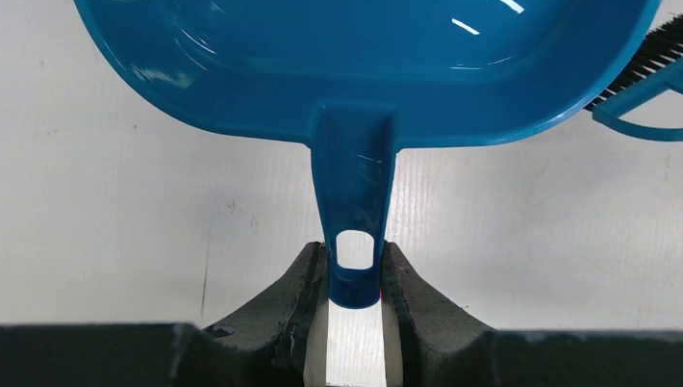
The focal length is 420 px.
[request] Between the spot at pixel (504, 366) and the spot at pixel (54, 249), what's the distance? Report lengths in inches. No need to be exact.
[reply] 13 inches
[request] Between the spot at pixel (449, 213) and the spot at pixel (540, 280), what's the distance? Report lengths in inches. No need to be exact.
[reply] 4 inches
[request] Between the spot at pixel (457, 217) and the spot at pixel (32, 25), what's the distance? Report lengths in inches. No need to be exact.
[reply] 13 inches
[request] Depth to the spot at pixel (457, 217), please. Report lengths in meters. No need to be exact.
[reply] 0.31 meters
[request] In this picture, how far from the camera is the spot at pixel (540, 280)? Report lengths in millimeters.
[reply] 315 millimeters
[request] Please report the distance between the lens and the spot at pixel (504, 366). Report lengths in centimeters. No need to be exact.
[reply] 3 centimeters
